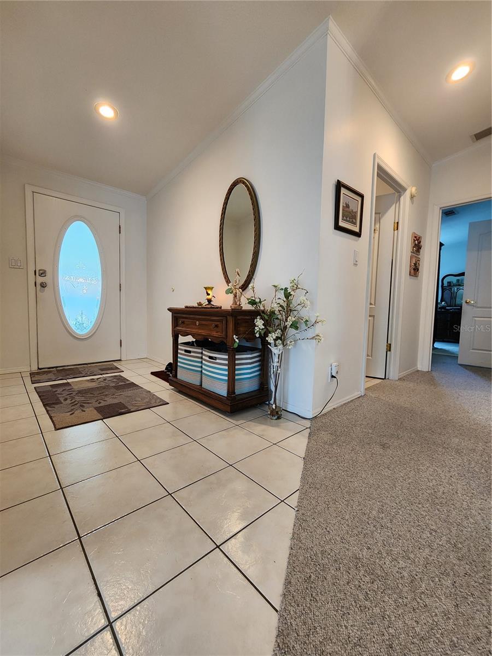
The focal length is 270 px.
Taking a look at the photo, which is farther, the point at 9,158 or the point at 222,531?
the point at 9,158

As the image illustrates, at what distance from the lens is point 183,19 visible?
1.64 metres

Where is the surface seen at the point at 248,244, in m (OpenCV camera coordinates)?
(0.02, -0.72, 2.31)

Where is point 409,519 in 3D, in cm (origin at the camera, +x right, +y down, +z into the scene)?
(63, 74, 102)

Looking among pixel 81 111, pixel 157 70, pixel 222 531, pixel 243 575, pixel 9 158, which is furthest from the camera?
pixel 9 158

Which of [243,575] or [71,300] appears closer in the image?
[243,575]

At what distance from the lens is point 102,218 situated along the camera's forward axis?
12.3 feet

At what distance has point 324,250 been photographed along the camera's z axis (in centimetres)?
187

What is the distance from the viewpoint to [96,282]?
3750mm

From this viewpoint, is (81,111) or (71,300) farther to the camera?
(71,300)

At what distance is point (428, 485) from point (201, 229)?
2.83 metres

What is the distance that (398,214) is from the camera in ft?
9.61

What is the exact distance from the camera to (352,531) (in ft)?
3.15

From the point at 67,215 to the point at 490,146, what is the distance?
5.13 m

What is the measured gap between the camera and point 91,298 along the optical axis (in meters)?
3.72

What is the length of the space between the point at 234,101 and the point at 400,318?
2677 millimetres

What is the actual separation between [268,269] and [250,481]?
1.51 m

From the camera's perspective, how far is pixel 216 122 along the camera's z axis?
254cm

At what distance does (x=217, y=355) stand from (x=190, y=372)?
0.42 meters

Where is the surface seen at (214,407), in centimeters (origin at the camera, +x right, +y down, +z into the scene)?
(-26, 64, 213)

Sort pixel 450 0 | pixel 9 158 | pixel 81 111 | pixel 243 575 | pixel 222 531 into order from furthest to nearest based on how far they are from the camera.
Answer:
pixel 9 158
pixel 81 111
pixel 450 0
pixel 222 531
pixel 243 575

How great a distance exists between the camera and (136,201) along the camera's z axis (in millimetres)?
4102

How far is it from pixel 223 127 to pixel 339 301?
2.01 meters
